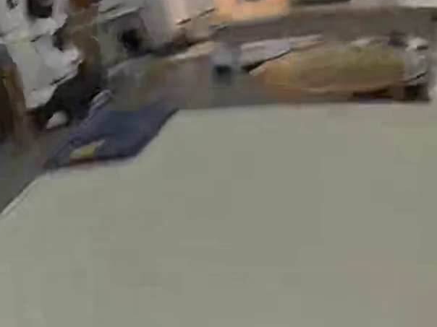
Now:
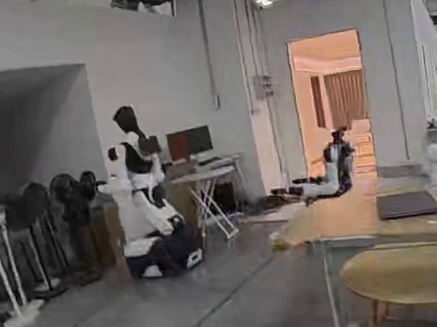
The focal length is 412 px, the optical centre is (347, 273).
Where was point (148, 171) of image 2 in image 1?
[49, 15]
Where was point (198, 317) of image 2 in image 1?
hidden
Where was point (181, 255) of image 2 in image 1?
[86, 97]
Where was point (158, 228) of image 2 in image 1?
[61, 74]
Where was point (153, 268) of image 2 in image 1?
[56, 116]
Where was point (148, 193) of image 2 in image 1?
[50, 37]
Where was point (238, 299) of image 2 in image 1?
hidden
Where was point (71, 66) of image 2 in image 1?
out of view
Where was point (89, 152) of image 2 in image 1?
out of view
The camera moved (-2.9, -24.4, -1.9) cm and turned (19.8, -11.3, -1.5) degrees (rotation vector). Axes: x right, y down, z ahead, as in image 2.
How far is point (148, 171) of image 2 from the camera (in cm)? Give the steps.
In image 1: (49, 15)
Lens distortion: too large to triangulate
Estimated depth ≈ 326.2 cm
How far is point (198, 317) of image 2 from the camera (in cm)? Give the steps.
In image 1: hidden, so can't triangulate
Estimated depth ≈ 261.7 cm
